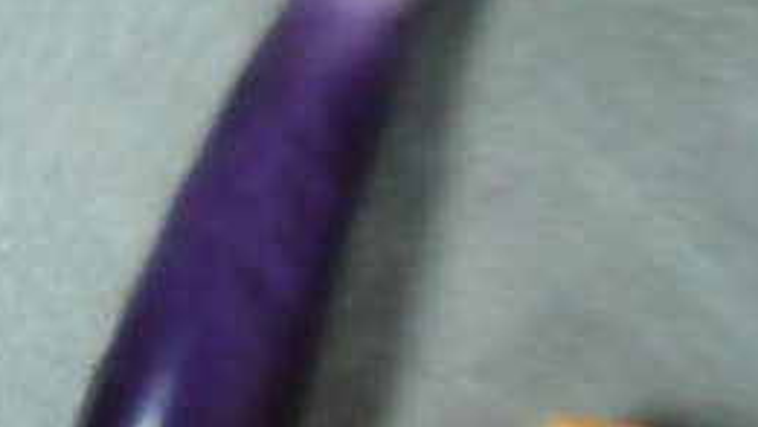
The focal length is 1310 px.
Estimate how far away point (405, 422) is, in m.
0.291
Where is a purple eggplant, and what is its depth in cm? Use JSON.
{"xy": [190, 405], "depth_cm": 26.8}
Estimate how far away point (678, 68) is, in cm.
29.1
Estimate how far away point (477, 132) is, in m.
0.304
